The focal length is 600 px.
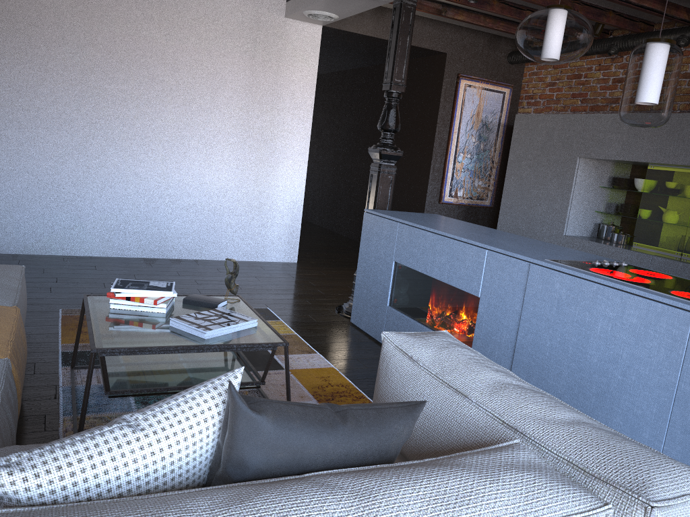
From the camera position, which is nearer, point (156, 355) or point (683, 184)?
point (156, 355)

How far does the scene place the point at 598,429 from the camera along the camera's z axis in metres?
1.36

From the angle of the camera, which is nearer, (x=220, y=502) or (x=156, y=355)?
(x=220, y=502)

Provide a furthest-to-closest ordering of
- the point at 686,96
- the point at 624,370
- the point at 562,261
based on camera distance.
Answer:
the point at 686,96
the point at 562,261
the point at 624,370

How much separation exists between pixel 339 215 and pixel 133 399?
6.48m

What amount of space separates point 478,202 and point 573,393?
4.90 m

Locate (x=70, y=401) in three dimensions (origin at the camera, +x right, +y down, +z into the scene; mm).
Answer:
(-1194, 606, 2599)

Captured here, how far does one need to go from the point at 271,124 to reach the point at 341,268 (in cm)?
165

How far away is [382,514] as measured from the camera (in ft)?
3.13

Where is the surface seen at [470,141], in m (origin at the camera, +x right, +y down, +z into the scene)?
(1.46, -1.40, 6.92)

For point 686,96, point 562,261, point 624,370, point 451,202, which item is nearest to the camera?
point 624,370

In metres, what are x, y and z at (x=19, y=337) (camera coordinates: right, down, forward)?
(-1.33, 0.31, 2.43)

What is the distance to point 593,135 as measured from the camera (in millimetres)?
5274

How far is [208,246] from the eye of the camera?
5.94 meters

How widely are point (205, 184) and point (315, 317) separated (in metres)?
2.15

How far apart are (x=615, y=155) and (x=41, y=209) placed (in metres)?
4.97

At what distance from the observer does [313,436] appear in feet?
3.66

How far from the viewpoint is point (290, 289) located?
5.16 m

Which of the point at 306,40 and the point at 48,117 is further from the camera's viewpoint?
the point at 306,40

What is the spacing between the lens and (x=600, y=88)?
6090 millimetres

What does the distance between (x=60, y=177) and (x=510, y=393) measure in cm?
485

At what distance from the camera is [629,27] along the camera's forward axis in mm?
5420

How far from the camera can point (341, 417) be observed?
3.88ft
